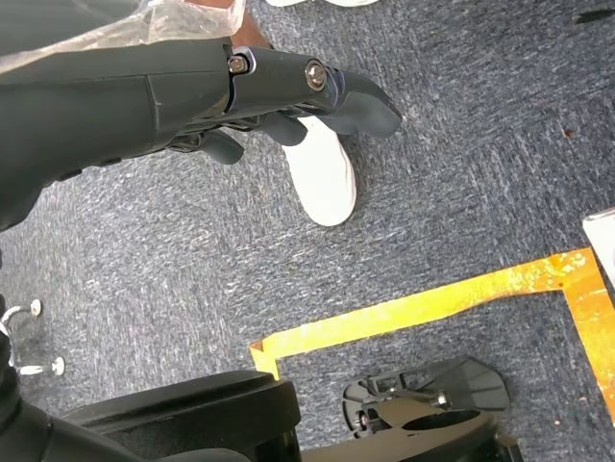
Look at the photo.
depth reading for the spot at pixel (109,373):
35 inches
depth reading for the spot at pixel (21,360):
42 inches
depth reading for the spot at pixel (345,346):
25 inches
